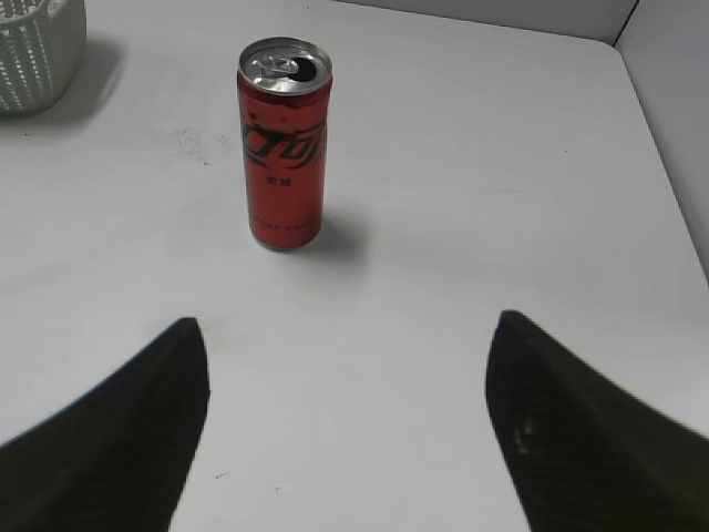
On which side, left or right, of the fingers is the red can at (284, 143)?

From what I can see, left.

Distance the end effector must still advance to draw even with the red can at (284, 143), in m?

Estimated 0.213 m.

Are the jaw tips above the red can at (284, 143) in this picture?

No.

